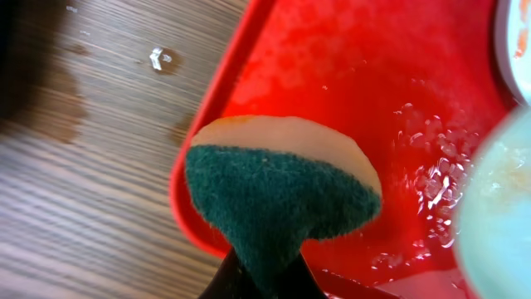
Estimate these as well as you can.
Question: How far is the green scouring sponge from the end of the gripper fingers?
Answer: 38mm

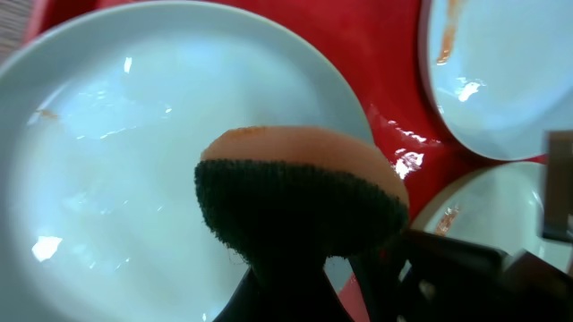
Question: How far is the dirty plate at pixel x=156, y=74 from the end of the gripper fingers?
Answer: 108mm

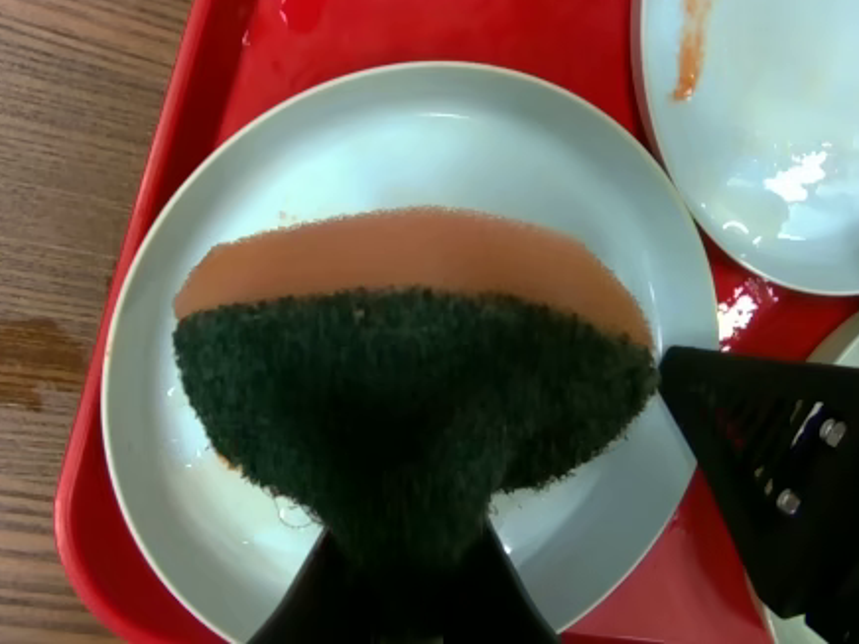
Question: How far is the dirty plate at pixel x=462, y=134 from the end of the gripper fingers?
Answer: 128mm

